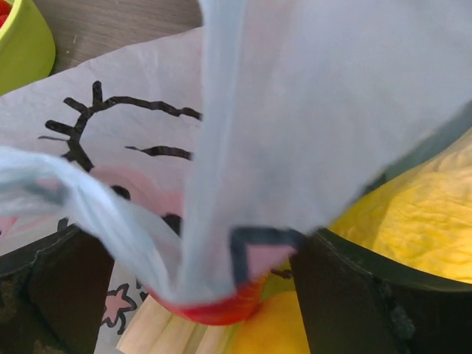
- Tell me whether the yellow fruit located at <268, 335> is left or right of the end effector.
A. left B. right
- B. right
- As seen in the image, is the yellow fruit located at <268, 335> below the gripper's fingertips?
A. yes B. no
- A. yes
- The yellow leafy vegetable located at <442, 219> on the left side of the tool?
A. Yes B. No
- B. No
